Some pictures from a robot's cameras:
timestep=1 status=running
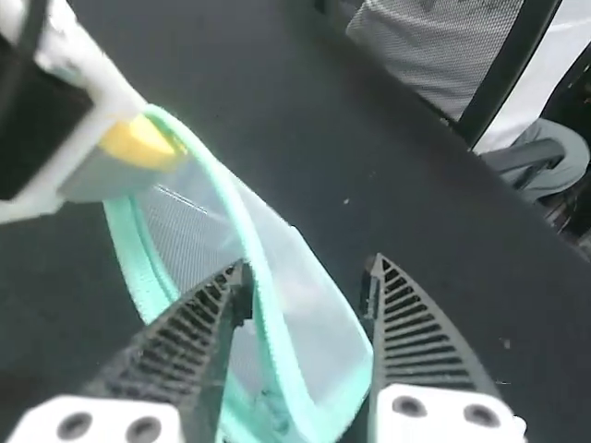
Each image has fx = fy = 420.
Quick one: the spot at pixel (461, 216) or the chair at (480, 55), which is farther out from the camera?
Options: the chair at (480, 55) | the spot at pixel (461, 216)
the chair at (480, 55)
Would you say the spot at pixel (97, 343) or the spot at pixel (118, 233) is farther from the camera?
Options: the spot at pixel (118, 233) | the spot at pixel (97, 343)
the spot at pixel (97, 343)
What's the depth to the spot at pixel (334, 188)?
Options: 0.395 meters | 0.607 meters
0.395 meters
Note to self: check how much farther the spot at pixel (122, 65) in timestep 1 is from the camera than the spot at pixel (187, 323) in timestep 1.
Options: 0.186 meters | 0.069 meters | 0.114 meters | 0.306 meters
0.306 meters
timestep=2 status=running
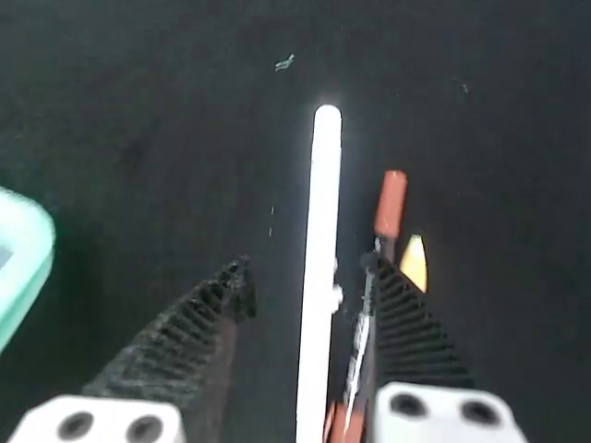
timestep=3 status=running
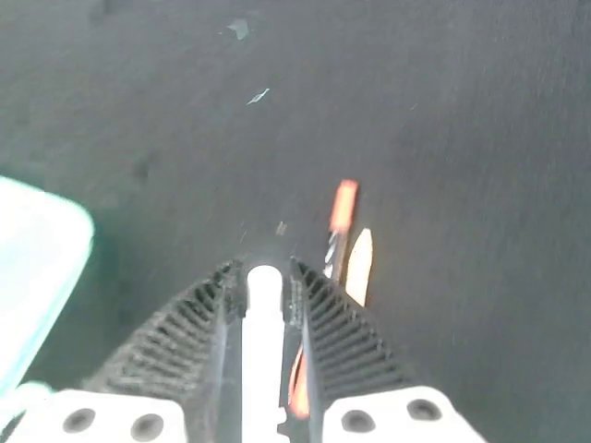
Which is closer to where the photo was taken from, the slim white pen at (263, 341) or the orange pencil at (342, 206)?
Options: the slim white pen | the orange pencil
the slim white pen
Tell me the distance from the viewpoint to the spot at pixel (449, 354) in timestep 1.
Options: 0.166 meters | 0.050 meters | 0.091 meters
0.091 meters
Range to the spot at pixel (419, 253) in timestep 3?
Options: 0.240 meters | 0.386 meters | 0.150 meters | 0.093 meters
0.240 meters
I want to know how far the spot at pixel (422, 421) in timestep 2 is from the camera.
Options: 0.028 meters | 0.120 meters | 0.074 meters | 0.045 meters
0.074 meters
